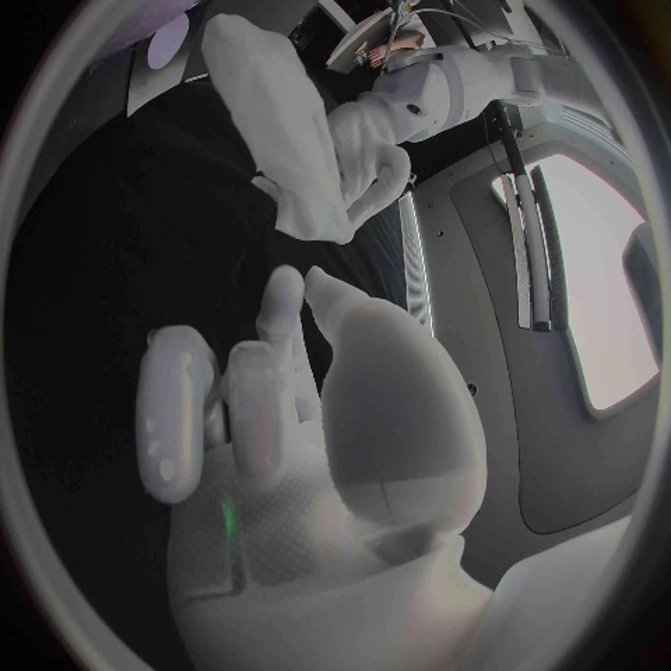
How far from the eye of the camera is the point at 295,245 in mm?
748

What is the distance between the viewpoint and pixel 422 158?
6.576ft

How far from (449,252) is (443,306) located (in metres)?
0.528

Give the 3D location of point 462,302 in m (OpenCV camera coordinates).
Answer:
(1.107, -0.219, 1.346)

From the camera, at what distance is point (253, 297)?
56.8 centimetres

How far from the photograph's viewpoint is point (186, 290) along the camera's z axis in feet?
1.348

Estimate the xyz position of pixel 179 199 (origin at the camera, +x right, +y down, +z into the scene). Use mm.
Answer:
(-458, -331, 403)

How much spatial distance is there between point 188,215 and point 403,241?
7.104ft

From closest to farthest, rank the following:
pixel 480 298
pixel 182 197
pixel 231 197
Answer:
pixel 182 197 → pixel 231 197 → pixel 480 298

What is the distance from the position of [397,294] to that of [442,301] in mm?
423

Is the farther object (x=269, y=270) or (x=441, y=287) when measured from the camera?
(x=441, y=287)

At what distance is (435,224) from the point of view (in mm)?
1861

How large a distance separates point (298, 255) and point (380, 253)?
918mm

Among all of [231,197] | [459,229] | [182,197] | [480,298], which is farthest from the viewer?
[459,229]

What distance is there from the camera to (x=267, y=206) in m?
0.672

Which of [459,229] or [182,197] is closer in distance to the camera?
[182,197]

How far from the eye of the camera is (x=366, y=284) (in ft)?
3.789

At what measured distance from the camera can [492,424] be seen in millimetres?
883

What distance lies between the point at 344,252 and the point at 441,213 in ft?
5.539

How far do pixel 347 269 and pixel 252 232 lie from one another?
55.6cm

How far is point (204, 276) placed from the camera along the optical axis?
45.5 cm

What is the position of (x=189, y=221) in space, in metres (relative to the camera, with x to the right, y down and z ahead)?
(-0.420, -0.272, 0.428)

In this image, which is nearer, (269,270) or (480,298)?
(269,270)
